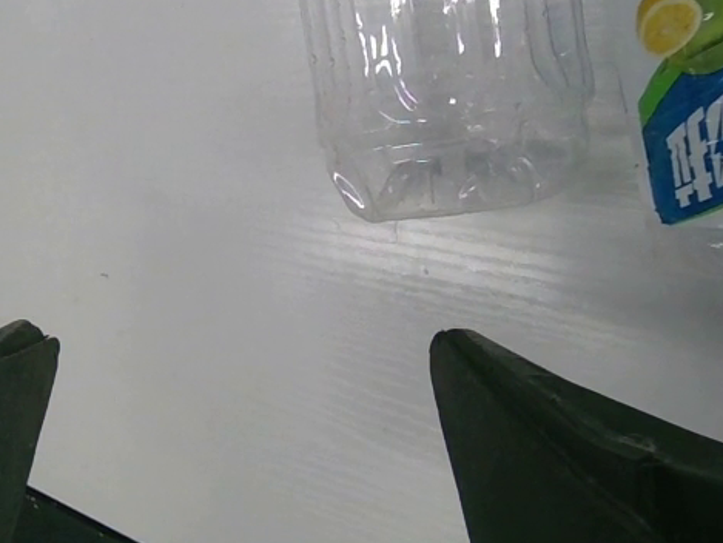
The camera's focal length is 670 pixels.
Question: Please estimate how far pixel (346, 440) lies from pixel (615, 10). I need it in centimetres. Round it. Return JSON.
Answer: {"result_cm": 18}

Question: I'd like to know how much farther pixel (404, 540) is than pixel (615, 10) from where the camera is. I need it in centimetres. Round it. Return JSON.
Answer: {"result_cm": 13}

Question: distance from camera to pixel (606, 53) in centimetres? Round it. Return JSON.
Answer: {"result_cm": 18}

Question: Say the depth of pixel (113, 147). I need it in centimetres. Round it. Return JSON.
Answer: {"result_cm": 27}

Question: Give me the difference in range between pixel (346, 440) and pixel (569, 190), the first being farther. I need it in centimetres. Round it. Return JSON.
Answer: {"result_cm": 6}

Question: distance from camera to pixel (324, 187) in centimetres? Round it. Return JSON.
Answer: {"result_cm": 23}

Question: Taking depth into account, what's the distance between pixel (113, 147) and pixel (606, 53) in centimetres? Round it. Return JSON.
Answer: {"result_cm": 19}

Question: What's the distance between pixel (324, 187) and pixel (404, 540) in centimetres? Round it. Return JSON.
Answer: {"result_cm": 13}

